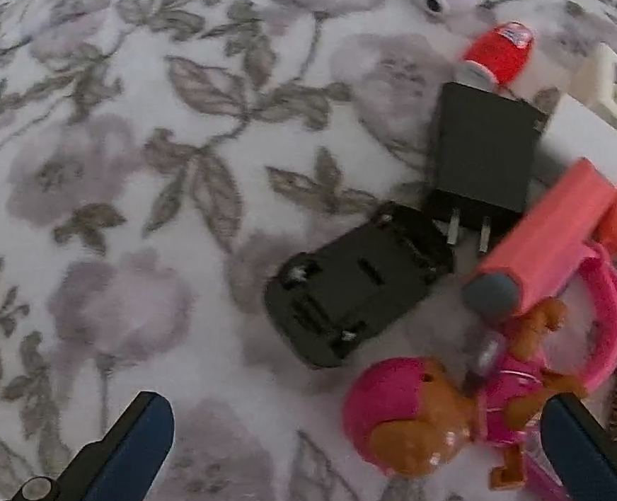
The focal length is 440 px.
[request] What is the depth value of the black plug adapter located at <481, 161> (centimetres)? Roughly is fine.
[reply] 15 cm
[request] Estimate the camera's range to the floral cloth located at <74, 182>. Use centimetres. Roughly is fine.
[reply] 18 cm
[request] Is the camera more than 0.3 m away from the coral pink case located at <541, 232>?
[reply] no
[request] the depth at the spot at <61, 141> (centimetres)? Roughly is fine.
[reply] 19 cm
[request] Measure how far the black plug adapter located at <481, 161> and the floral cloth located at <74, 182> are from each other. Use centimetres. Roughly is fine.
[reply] 18 cm
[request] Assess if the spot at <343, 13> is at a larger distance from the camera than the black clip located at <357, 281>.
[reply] yes
